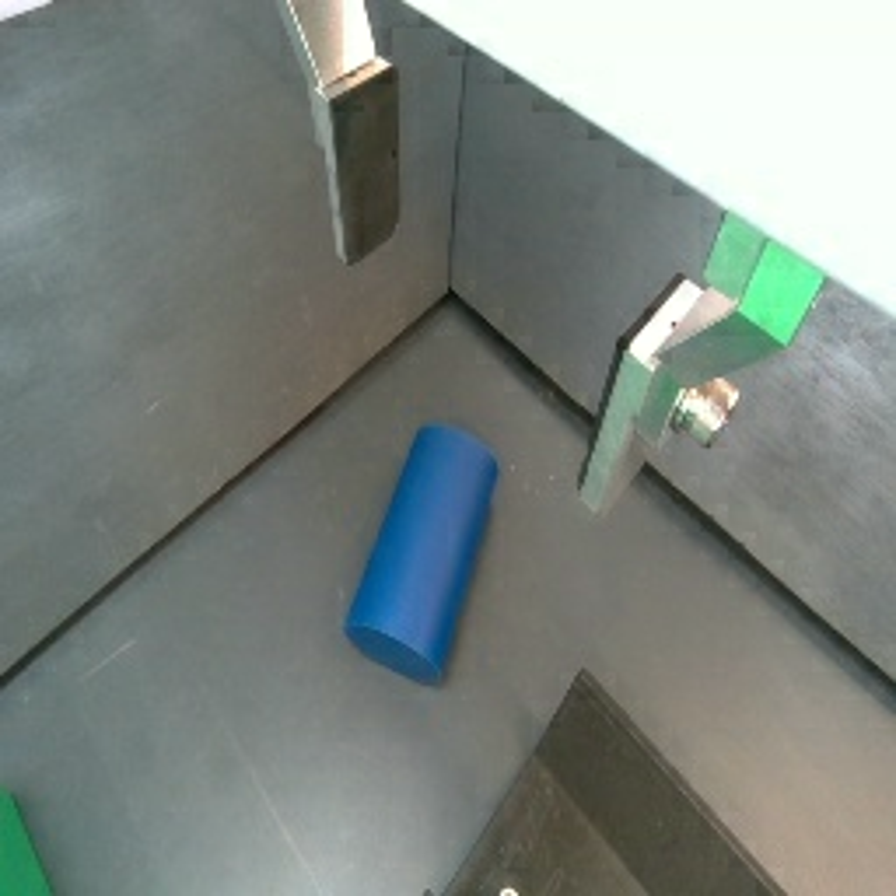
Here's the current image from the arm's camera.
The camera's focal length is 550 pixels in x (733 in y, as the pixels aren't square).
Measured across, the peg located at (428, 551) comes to 5.1 cm.
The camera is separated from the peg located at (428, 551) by 27.9 cm.
